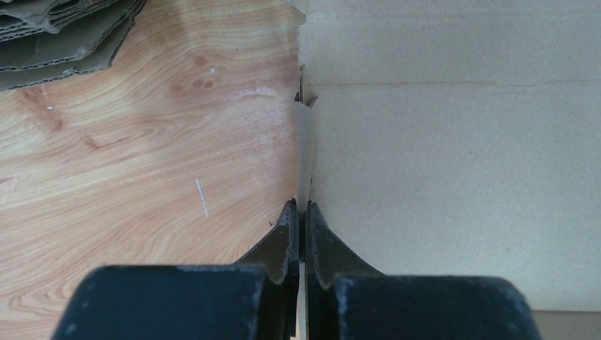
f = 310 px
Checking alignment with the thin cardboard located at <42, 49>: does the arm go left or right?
Going by the photo, left.
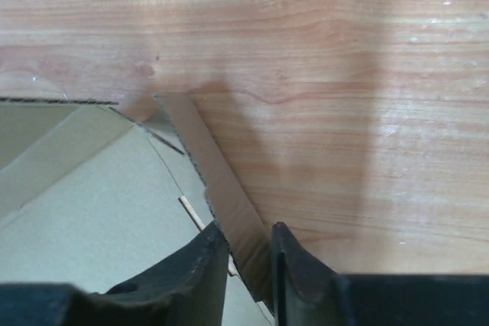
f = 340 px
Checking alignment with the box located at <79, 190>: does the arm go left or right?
Going by the photo, left.
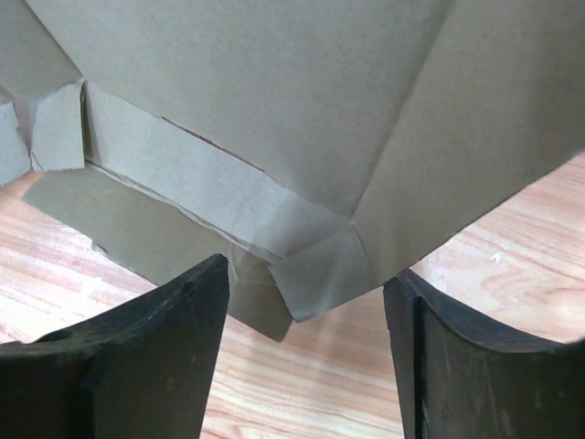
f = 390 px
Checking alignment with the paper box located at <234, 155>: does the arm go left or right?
Going by the photo, left.
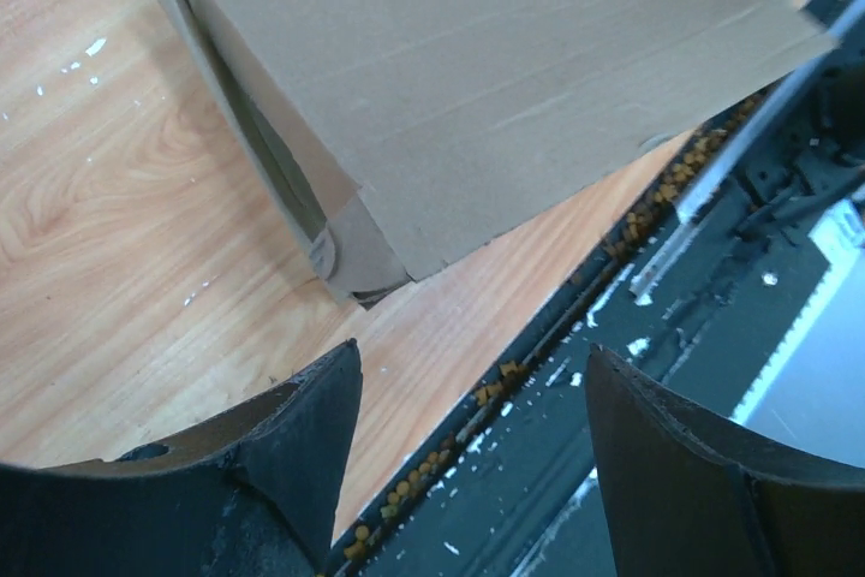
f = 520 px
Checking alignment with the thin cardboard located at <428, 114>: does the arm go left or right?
Going by the photo, left.
